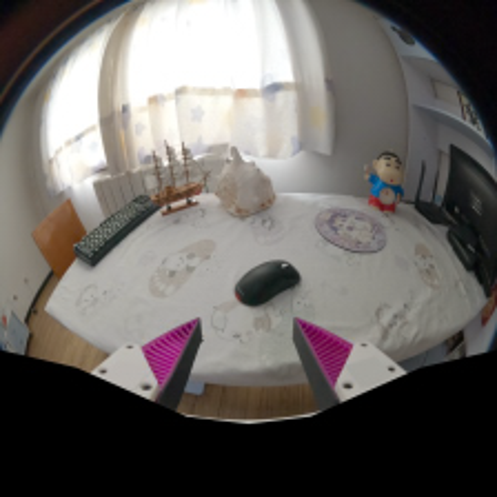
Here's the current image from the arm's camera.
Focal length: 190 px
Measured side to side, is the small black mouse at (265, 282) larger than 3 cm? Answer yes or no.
yes
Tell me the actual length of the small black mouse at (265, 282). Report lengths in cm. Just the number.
11.4
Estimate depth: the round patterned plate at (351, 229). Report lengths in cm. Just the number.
48.8
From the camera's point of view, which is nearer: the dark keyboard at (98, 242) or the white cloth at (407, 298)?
white cloth
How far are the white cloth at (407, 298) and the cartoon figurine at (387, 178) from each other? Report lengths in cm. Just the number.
40.4
